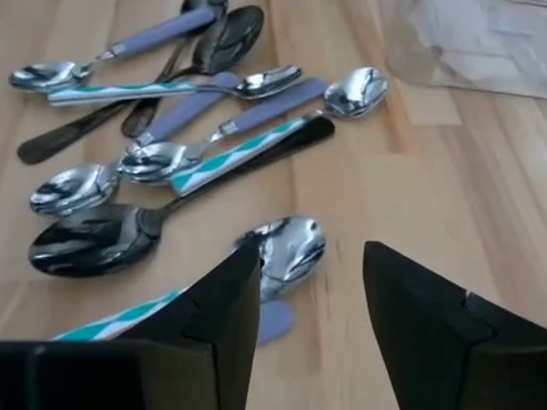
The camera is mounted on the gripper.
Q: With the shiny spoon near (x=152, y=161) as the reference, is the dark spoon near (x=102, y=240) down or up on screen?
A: down
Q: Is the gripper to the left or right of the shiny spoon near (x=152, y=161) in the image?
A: right
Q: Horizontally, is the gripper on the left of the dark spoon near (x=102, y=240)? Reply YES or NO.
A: NO
